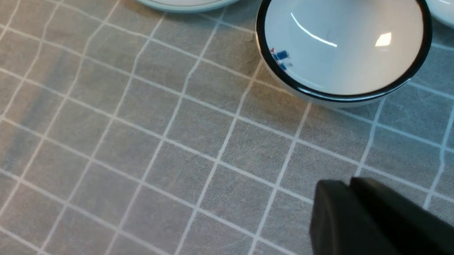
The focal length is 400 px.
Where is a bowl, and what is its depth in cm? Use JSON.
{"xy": [344, 28], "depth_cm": 30.2}
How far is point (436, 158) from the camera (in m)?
0.29
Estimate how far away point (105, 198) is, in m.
0.32
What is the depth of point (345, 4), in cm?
30.5
